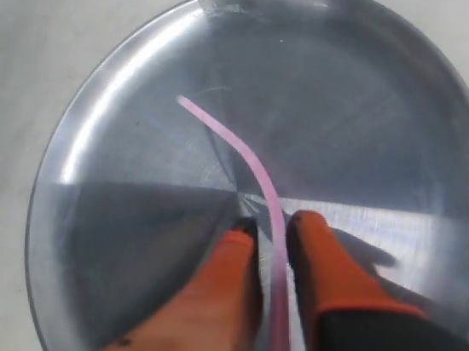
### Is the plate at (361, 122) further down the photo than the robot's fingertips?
no

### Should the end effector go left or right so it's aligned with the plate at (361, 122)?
right

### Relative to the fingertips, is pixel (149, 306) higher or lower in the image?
lower

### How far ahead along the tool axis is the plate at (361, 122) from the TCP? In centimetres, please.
12.3

